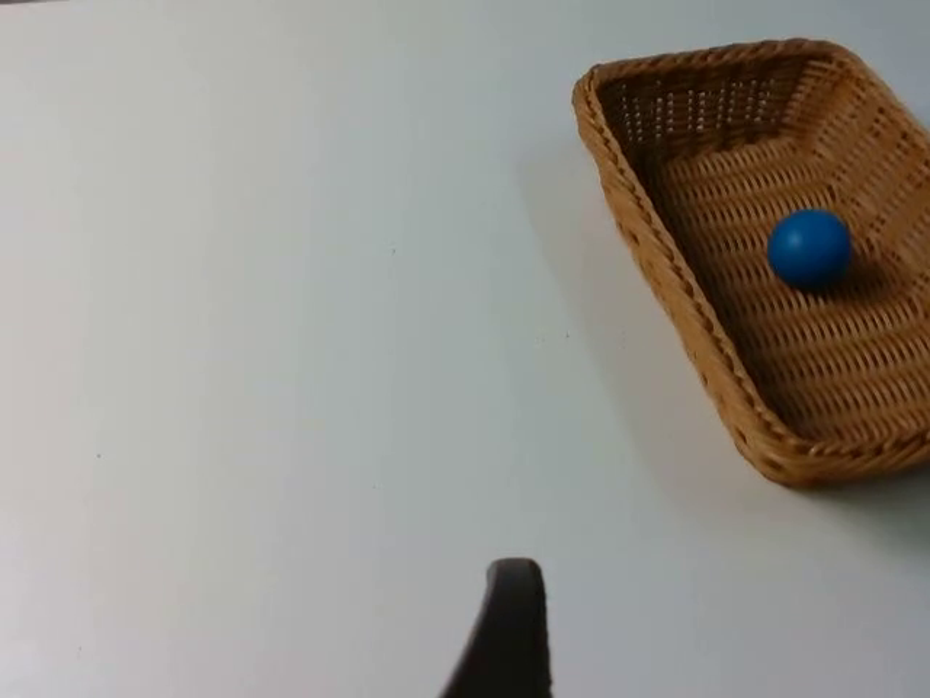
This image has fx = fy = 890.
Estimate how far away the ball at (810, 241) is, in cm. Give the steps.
Physical size ≈ 4.4 cm
Edges: (810, 210), (810, 288)
Size in pixels = 288 - 210 = 78 px
Depth = focal length * physical size / size in pixels = 890 * 4.4 / 78 = 50.2 cm
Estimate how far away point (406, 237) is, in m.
0.556
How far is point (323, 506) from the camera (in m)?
0.439
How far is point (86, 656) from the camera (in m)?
0.390
